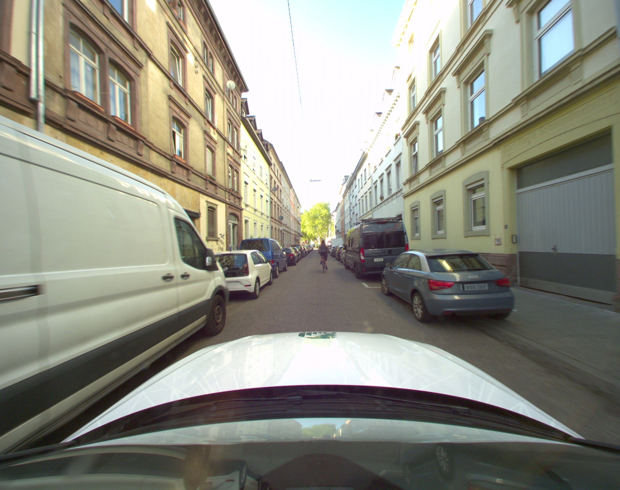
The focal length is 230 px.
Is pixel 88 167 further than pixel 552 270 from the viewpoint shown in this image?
No

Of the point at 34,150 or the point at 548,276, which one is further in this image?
the point at 548,276

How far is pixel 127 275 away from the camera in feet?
7.23

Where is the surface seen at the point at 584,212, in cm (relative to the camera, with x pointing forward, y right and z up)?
(514, 599, 69)

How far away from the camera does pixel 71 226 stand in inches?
69.2

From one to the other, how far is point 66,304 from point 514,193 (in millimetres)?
9506

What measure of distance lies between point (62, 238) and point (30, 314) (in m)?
0.54

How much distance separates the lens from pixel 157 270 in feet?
8.67

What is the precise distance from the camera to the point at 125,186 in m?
2.36

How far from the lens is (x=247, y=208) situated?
2059cm

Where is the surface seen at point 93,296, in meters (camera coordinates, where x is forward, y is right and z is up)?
(1.86, -1.77, -0.42)

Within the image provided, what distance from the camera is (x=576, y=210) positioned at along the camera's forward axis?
5292mm

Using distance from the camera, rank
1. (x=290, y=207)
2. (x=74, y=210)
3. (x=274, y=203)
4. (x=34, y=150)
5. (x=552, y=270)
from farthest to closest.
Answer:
(x=290, y=207) > (x=274, y=203) > (x=552, y=270) > (x=74, y=210) > (x=34, y=150)

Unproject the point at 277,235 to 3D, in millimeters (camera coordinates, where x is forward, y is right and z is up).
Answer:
(34718, -5494, 1195)

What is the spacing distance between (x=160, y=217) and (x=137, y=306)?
110 centimetres

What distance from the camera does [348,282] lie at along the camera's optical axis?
938 cm

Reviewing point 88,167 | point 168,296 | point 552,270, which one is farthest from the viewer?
point 552,270

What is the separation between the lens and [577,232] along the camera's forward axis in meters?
5.30

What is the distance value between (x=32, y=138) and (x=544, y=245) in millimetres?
9167

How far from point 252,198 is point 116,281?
20897mm

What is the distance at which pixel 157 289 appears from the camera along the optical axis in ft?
8.60

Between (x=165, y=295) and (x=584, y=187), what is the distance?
27.2 feet

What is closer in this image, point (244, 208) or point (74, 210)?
point (74, 210)
